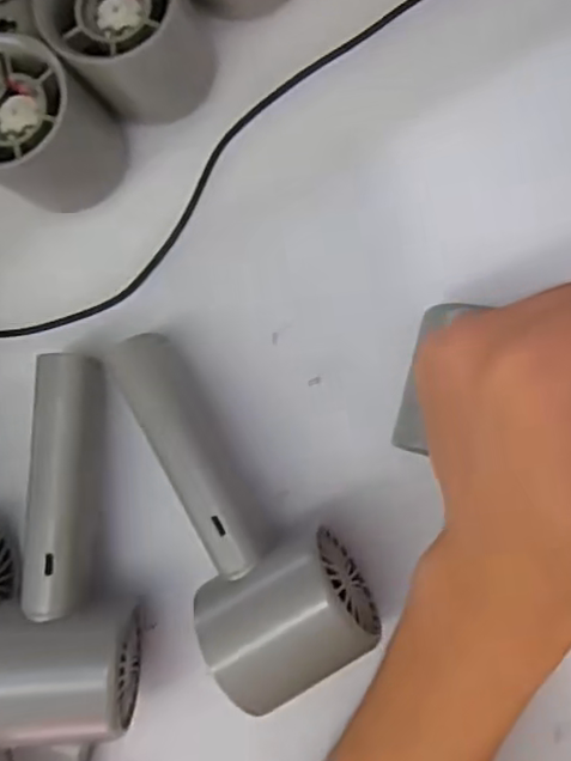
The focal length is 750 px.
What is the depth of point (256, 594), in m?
0.283
